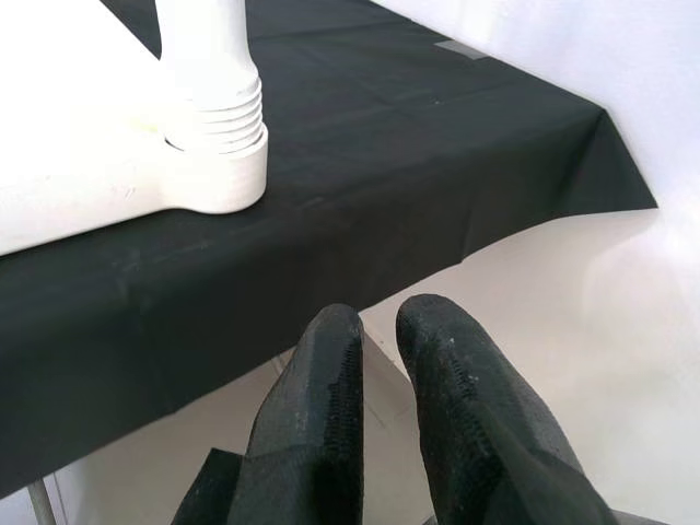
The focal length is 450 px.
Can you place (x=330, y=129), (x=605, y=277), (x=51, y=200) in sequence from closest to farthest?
(x=51, y=200) < (x=330, y=129) < (x=605, y=277)

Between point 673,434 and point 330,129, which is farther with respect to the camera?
point 673,434

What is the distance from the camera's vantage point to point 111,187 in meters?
0.25

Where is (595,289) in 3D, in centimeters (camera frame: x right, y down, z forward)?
(31.2, 3.7, 58.9)

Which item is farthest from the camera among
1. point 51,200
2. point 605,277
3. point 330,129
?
point 605,277

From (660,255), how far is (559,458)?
54.9 cm

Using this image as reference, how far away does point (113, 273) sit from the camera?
24.6cm

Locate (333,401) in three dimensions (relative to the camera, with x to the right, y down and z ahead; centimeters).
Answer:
(-0.4, 2.1, 6.8)

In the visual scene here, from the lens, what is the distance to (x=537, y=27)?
54.4 cm

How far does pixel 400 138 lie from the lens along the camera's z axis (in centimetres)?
41.2

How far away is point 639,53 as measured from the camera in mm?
463

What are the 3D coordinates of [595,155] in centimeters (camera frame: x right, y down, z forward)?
(25.9, -11.4, 48.9)

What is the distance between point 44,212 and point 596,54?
54.2 centimetres

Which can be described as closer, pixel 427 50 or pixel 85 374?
pixel 85 374

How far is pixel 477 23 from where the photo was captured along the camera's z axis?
0.61 meters

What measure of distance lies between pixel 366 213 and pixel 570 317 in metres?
0.43

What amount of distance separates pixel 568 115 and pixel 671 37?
0.352 ft

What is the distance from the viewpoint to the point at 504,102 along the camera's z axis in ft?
1.62

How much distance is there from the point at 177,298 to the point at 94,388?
7.5cm

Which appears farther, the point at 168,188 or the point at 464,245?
the point at 464,245

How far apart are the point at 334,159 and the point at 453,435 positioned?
325 mm

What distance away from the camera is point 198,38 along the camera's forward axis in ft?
0.77

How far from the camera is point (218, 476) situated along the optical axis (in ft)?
0.21
